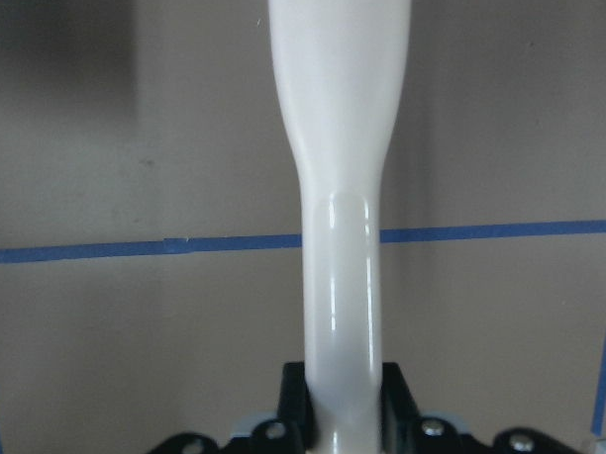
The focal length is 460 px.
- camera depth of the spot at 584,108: 32 cm.
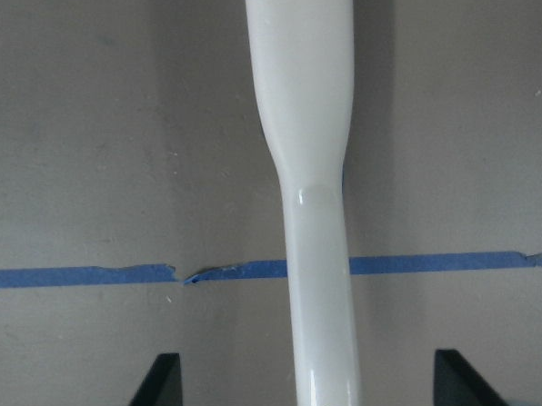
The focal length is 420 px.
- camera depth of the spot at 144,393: 12 cm.
